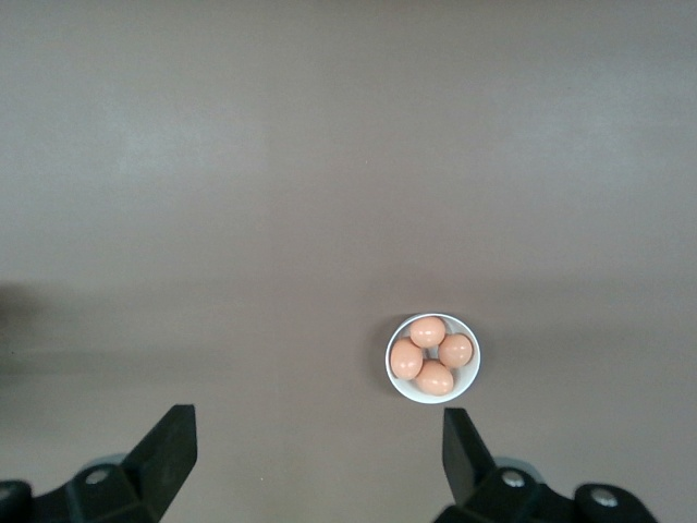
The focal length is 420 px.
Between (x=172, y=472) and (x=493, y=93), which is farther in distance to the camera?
(x=493, y=93)

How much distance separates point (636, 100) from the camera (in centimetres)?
51.6

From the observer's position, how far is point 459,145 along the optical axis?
0.526 meters

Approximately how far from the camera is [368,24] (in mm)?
504

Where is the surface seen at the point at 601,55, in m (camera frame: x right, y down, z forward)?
(0.305, -0.254, 0.508)

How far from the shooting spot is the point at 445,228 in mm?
543

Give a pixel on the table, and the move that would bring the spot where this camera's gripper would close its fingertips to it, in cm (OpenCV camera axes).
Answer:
(317,418), offset (-3.6, 15.7, 42.2)

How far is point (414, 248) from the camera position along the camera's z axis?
54.7 cm

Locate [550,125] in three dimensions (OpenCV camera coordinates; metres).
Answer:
(0.248, -0.171, 0.522)

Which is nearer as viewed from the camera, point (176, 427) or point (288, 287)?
point (176, 427)

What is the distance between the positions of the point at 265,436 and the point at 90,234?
36.0cm

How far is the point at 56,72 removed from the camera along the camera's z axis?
515 mm

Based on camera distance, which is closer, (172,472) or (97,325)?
(172,472)

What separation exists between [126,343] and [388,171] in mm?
421

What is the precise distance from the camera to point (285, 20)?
504mm

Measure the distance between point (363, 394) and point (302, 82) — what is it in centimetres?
41.6

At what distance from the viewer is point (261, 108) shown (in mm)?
521

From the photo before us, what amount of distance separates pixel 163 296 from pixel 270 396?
0.197 meters
